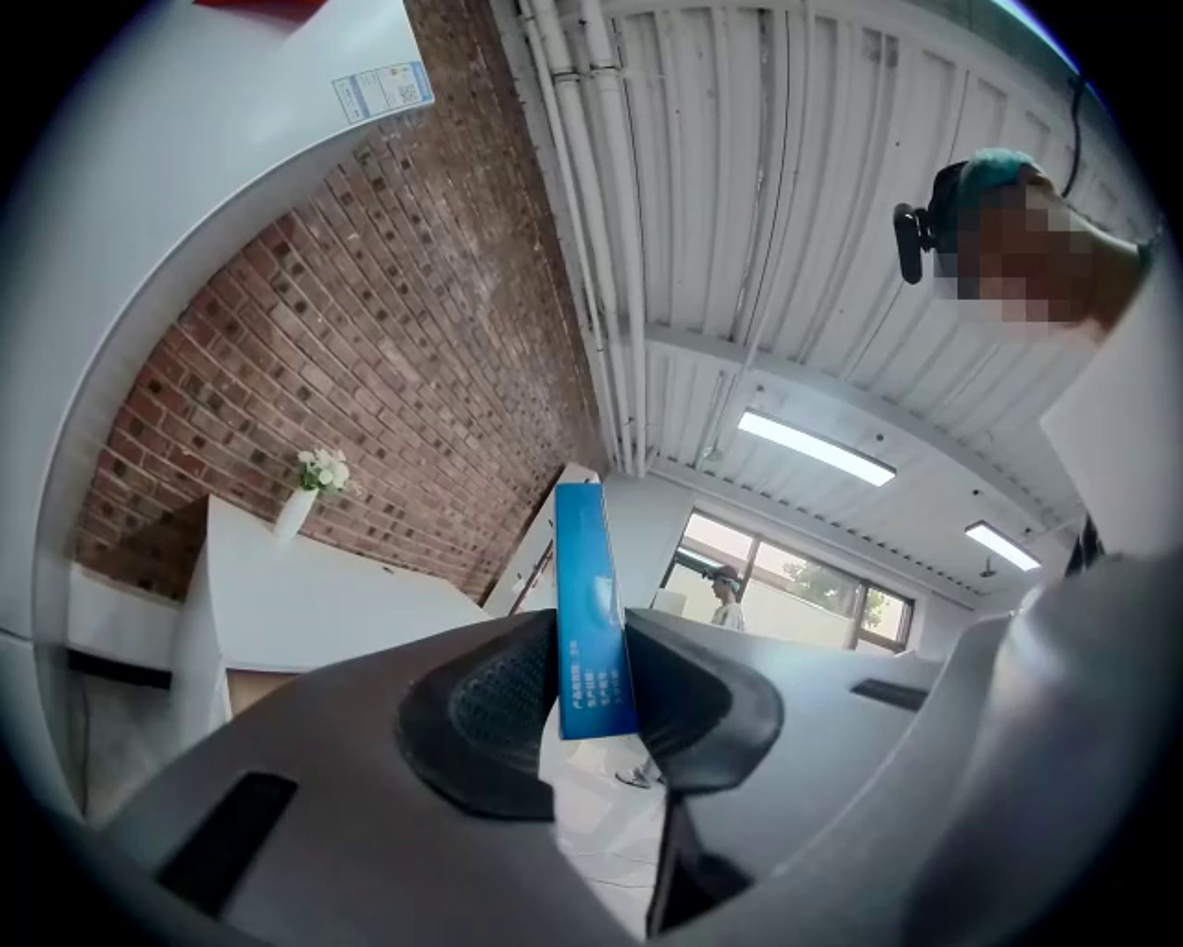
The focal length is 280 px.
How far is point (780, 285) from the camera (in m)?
1.202
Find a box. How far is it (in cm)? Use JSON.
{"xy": [594, 611], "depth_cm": 9.7}
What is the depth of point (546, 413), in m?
1.782
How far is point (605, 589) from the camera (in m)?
0.099
